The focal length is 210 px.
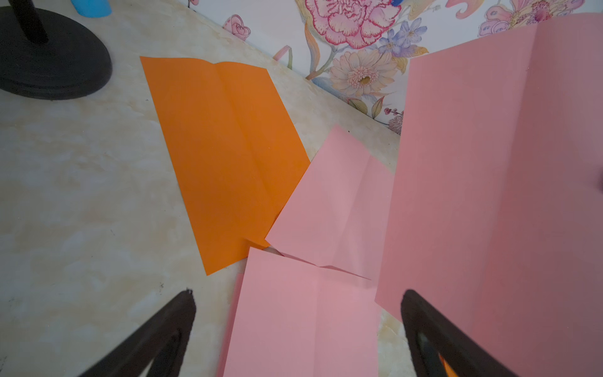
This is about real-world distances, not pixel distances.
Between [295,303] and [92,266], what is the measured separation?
20.8cm

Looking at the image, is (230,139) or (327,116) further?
(327,116)

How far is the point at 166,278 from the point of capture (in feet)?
0.699

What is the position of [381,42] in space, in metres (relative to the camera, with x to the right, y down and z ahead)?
(0.158, -0.253, 0.404)

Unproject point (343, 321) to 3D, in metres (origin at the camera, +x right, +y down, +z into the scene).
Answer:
(0.059, 0.172, 0.282)

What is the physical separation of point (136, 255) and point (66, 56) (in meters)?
0.225

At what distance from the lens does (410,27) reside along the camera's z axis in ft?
1.245

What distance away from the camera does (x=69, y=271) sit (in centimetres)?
18.3

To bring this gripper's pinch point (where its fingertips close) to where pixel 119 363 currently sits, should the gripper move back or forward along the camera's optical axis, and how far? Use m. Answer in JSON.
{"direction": "back", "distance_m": 0.037}

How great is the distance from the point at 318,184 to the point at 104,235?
0.902 ft

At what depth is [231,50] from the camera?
0.390 m

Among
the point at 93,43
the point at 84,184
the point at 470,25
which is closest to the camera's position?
the point at 84,184

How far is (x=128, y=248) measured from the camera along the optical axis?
208 mm

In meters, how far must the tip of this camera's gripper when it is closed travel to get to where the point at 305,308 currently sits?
0.194

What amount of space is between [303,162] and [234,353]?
258mm

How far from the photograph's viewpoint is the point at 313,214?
0.329m

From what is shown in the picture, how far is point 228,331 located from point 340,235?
19.5 centimetres

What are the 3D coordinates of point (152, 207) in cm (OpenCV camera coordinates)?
(-16.1, 2.4, 23.1)

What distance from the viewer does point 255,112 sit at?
1.169 ft

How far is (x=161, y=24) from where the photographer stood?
338 mm

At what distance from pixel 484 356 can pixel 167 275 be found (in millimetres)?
245

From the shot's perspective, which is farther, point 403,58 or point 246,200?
point 403,58

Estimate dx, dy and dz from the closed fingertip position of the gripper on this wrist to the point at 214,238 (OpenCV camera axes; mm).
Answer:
(-98, 10, 153)

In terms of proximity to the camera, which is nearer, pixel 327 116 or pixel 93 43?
pixel 93 43

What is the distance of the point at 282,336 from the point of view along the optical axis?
0.786 feet

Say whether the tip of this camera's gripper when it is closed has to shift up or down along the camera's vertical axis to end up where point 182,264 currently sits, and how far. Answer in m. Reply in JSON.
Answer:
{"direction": "down", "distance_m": 0.029}

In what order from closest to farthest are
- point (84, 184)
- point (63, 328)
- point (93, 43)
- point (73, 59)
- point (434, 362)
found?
point (434, 362) < point (63, 328) < point (84, 184) < point (73, 59) < point (93, 43)
